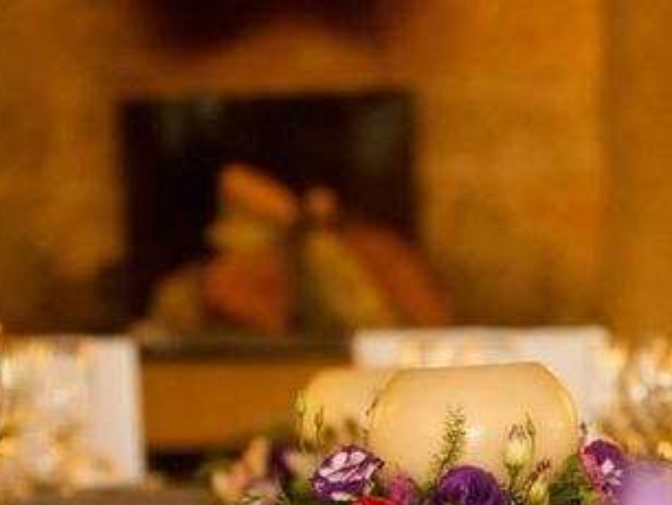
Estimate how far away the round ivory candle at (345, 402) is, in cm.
187.3
